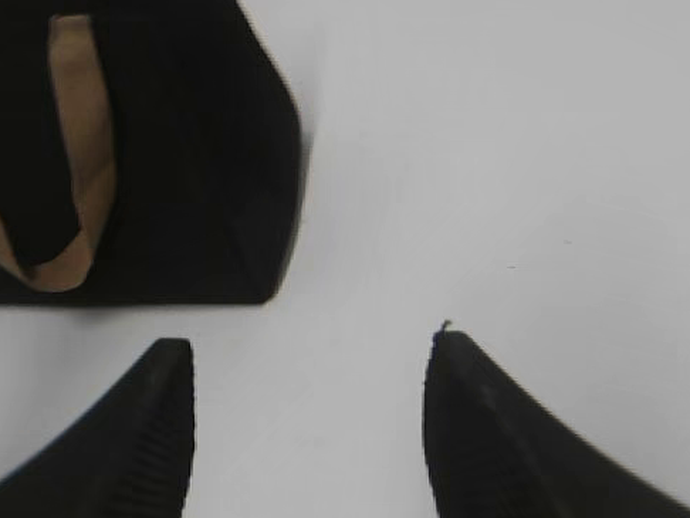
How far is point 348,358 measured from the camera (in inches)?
15.80

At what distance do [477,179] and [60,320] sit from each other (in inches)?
11.30

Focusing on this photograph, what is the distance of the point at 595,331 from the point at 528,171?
11.5 centimetres

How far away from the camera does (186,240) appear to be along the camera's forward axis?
0.383 m

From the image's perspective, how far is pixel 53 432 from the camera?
1.354 ft

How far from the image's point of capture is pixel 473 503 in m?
0.095

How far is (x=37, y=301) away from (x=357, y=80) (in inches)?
10.80

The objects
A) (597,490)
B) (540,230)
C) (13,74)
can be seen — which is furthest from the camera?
(540,230)

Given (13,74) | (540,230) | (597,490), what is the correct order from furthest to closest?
1. (540,230)
2. (13,74)
3. (597,490)

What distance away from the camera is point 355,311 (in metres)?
0.416

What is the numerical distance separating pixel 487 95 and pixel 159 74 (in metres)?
0.247

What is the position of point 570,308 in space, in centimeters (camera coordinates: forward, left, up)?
(39.1, -12.4, -2.7)

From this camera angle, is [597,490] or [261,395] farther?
[261,395]

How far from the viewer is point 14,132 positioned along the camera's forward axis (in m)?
0.366

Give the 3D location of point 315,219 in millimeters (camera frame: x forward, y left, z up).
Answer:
(458, 19, 26)

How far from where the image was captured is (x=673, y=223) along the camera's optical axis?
40.7cm

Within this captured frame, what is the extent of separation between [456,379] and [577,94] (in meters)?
0.415

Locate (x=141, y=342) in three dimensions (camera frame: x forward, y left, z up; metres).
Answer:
(0.434, 0.128, -0.053)

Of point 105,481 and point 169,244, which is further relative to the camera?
point 169,244

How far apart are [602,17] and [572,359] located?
267 mm

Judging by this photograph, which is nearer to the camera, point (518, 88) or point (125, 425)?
point (125, 425)

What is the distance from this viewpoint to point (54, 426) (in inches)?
16.31

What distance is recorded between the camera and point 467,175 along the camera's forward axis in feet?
1.486
